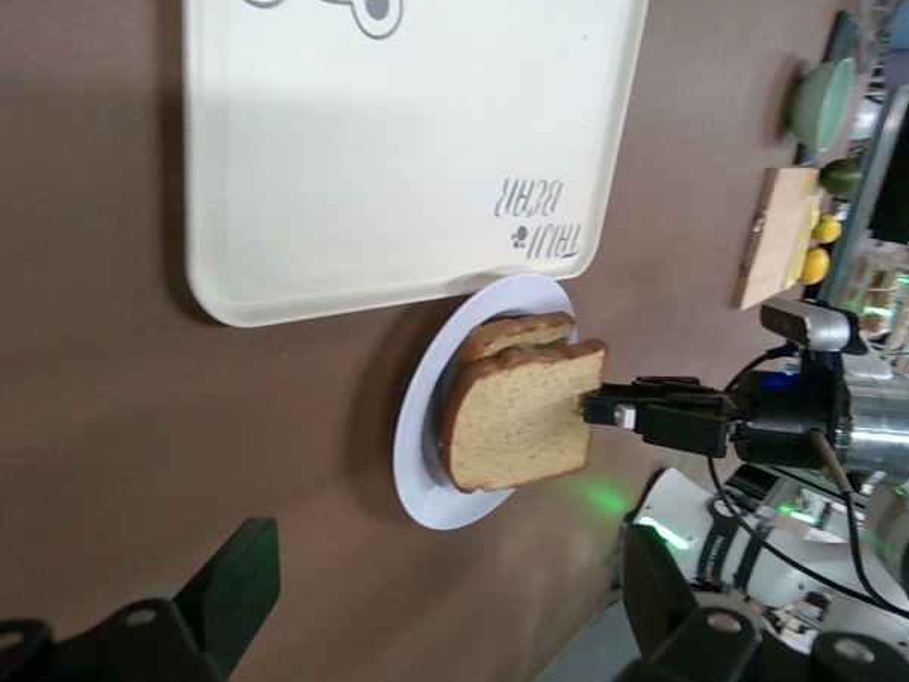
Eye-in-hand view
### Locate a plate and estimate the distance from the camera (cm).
(415,463), 42.2 centimetres

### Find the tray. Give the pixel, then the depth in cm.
(378,144), 34.5 centimetres

